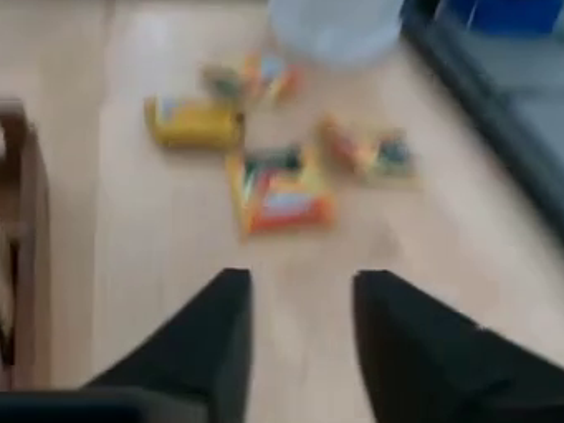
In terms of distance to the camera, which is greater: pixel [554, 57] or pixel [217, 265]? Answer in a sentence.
Pixel [554, 57] lies farther out.

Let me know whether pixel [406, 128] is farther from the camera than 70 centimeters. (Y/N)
N

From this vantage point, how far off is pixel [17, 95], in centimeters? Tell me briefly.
Estimated at 39.3 centimeters.

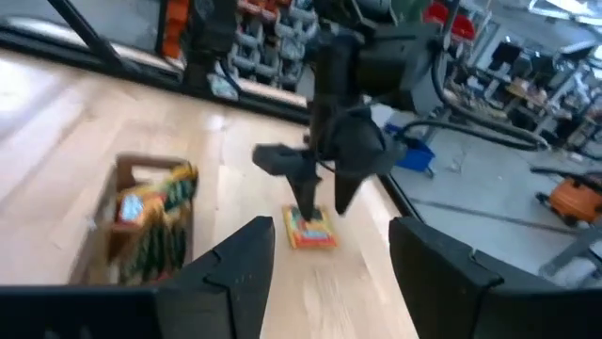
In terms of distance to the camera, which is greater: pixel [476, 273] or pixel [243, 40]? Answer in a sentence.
Pixel [243, 40] lies farther out.

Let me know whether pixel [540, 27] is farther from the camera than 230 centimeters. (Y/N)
Y

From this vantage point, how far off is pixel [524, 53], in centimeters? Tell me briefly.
Estimated at 471.6 centimeters.

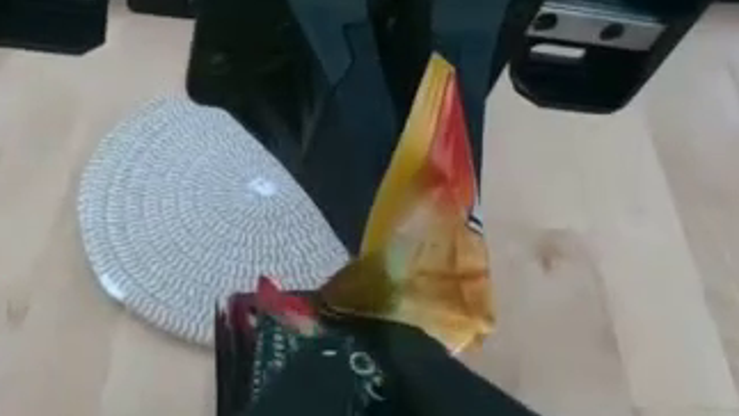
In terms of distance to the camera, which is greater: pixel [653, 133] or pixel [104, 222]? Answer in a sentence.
Pixel [653, 133] lies farther out.

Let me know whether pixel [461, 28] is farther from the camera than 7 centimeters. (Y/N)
Y

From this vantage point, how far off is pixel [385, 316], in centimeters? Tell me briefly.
Estimated at 11.9 centimeters.

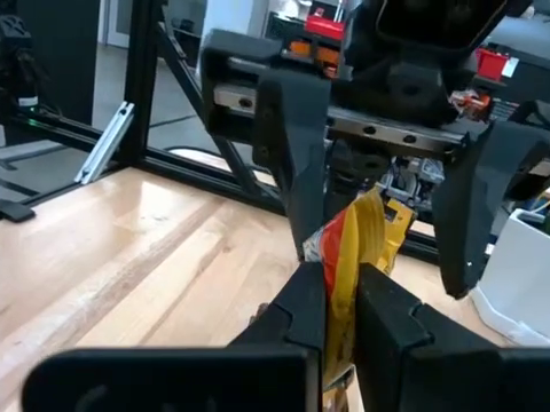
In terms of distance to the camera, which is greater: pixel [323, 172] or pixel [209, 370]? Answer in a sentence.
Pixel [323, 172] lies farther out.

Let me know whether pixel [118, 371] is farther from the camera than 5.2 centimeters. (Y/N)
N

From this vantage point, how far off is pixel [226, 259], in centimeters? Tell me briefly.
Estimated at 46.4 centimeters.

